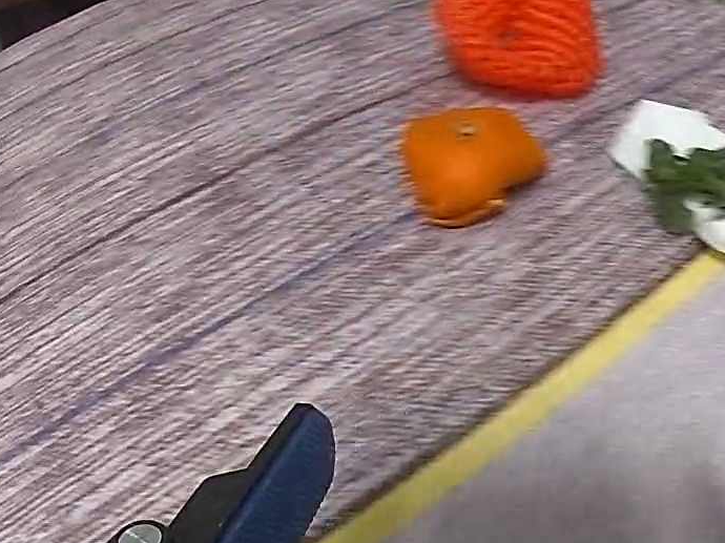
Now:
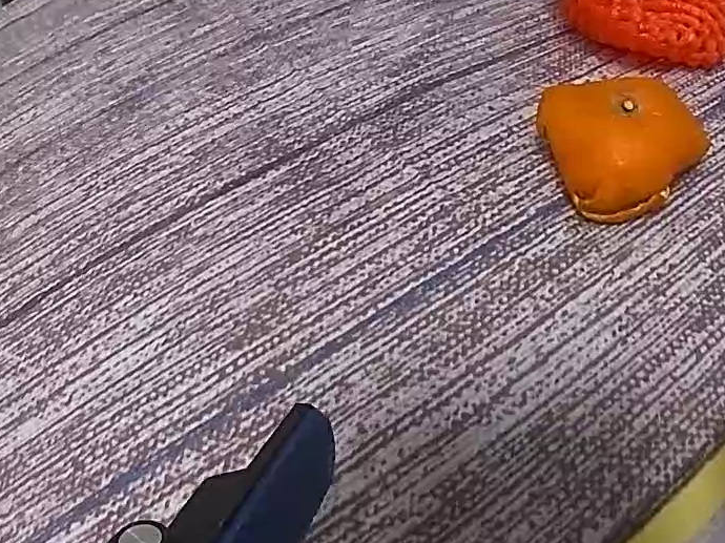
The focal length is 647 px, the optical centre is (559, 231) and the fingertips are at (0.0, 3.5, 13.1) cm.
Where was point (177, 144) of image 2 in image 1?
[131, 171]
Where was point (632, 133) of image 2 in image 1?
[468, 154]
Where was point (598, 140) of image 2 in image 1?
[440, 160]
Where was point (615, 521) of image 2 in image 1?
[415, 452]
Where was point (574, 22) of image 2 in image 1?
[459, 63]
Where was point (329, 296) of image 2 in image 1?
[230, 283]
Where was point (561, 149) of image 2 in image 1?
[412, 169]
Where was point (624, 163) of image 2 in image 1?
[459, 178]
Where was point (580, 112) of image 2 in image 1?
[428, 138]
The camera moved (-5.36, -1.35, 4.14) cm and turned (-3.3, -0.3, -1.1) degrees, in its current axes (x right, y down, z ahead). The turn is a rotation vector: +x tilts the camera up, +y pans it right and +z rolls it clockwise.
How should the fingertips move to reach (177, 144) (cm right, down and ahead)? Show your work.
In image 1: (131, 171)
Lens distortion: too large to triangulate
Depth by eye ≈ 20.4 cm
Right of the camera ≈ -13.9 cm
Down from the camera ≈ -3.2 cm
Offset = (right, down, depth) - fingertips = (-13.9, -3.2, 20.4) - (0.0, 3.5, 13.1) = (-13.9, -6.7, 7.3) cm
Would the fingertips close on that exact spot? no
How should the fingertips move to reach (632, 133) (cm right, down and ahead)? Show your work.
In image 1: (468, 154)
Lens distortion: small
Corrected for the turn = (468, 154) rotated by (3.3, 0.3, 1.1) degrees = (473, 114)
Parallax in x = 473 - 632 = -159 px
Pixels from centre = 473 - 559 = -86 px
Depth = (focal length × move right - pixels from centre × move ahead) / parallax = (647 × (-5.36) - (-86) × 4.14) / (-159) = (-3467.92 - (-356.04)) / (-159) = -3111.88 / (-159) = 19.6 cm
Right of the camera = (x - centre x) × depth / focal length = (632 - 559) × 19.6 / 647 = 2.2 cm
Down from the camera = (y - centre y) × depth / focal length = (133 - 231) × 19.6 / 647 = -3.0 cm
Offset = (right, down, depth) - fingertips = (2.2, -3.0, 19.6) - (0.0, 3.5, 13.1) = (2.2, -6.5, 6.5) cm
Would the fingertips close on that exact spot? no
